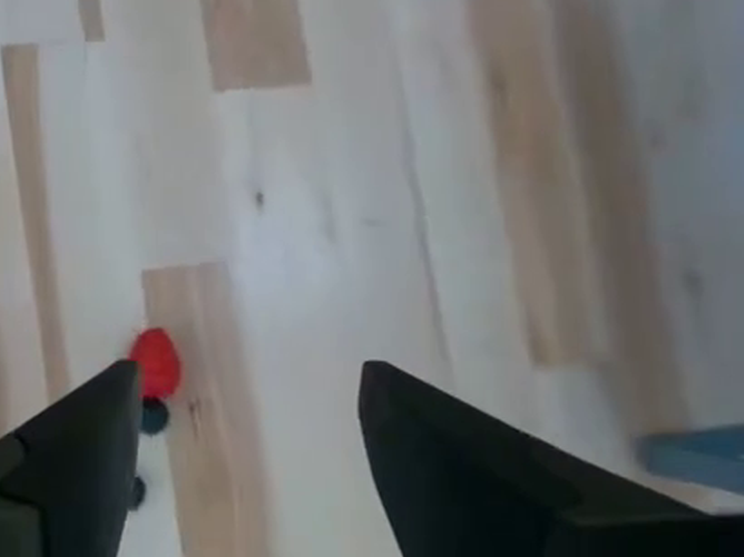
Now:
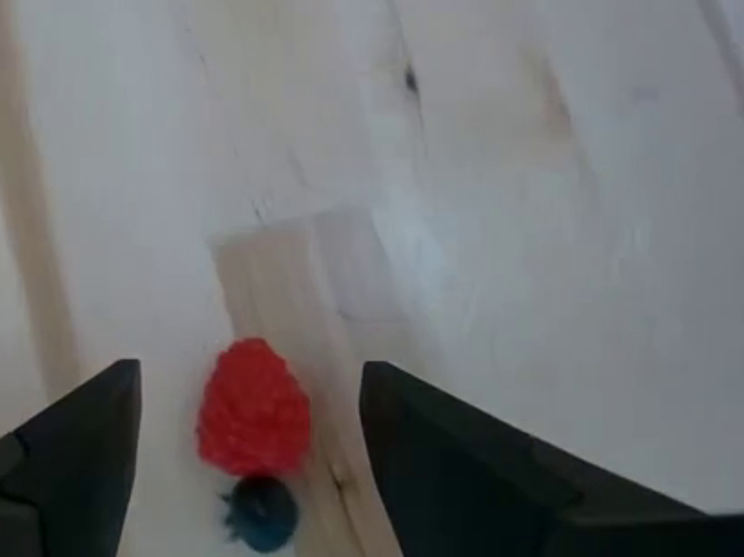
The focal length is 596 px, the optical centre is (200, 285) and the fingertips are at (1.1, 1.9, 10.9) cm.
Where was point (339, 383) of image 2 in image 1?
[199, 356]
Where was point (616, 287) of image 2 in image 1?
[343, 319]
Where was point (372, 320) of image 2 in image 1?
[220, 323]
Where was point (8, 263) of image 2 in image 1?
[25, 266]
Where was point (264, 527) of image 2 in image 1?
[151, 424]
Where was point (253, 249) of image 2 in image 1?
[162, 276]
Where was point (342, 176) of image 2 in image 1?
[215, 244]
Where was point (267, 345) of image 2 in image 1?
[164, 332]
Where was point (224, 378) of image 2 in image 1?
[140, 347]
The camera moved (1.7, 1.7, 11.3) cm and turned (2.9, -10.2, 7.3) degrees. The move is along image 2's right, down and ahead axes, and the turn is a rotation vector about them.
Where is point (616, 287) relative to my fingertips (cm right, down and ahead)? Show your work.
Same point in image 1: (343, 319)
Lens distortion: small
Without the rotation = (343, 319) rotated by (-2.9, 10.2, -7.3) degrees = (467, 326)
Shift in x = 467 - 616 = -149 px
Pixels from centre = 467 - 200 = 267 px
Depth = (focal length × move right - pixels from centre × move ahead) / shift = (596 × 1.7 - 267 × 11.3) / (-149) = (1013.2 - 3017.1) / (-149) = -2003.9 / (-149) = 13.4 cm
Right of the camera = (x - centre x) × depth / focal length = (616 - 200) × 13.4 / 596 = 9.4 cm
Down from the camera = (y - centre y) × depth / focal length = (287 - 285) × 13.4 / 596 = 0.0 cm
From the fingertips = (right, down, depth) - fingertips = (9.4, 0.0, 13.4) - (1.1, 1.9, 10.9) = (8.3, -1.9, 2.5) cm
Between the fingers? no
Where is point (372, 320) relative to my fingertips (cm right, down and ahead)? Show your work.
Same point in image 1: (220, 323)
Lens distortion: small
Without the rotation = (220, 323) rotated by (-2.9, 10.2, -7.3) degrees = (335, 345)
Shift in x = 335 - 372 = -37 px
Pixels from centre = 335 - 200 = 135 px
Depth = (focal length × move right - pixels from centre × move ahead) / shift = (596 × 1.7 - 135 × 11.3) / (-37) = (1013.2 - 1525.5) / (-37) = -512.3 / (-37) = 13.8 cm
Right of the camera = (x - centre x) × depth / focal length = (372 - 200) × 13.8 / 596 = 4.0 cm
Down from the camera = (y - centre y) × depth / focal length = (320 - 285) × 13.8 / 596 = 0.8 cm
From the fingertips = (right, down, depth) - fingertips = (4.0, 0.8, 13.8) - (1.1, 1.9, 10.9) = (2.9, -1.1, 2.9) cm
Between the fingers? no
